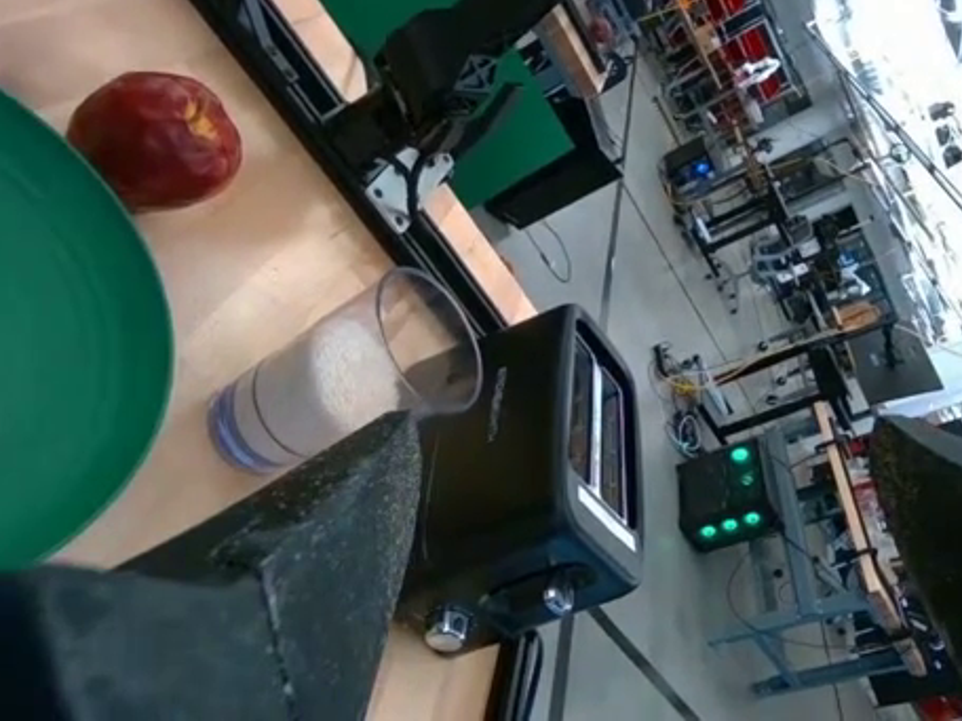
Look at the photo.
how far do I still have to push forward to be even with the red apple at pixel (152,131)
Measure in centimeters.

About 27.3 centimeters along the axis.

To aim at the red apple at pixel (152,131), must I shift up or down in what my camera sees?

Camera frame says up.

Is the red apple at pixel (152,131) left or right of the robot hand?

My answer: left.

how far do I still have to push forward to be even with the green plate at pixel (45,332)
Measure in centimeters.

Roughly 20.6 centimeters.

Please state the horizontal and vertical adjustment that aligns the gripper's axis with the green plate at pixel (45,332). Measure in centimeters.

You'd move 26.5 centimeters left and 5.3 centimeters down.

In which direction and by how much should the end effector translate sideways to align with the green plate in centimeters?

About 26.5 centimeters left.

